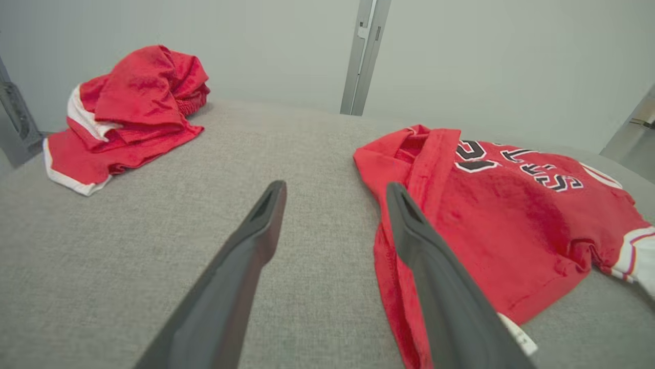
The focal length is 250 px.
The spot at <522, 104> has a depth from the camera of 0.790m.
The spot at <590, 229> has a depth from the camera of 0.231m.
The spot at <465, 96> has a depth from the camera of 0.771m.
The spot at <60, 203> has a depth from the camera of 0.209m.
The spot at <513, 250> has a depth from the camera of 0.231m.
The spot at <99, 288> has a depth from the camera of 0.161m.
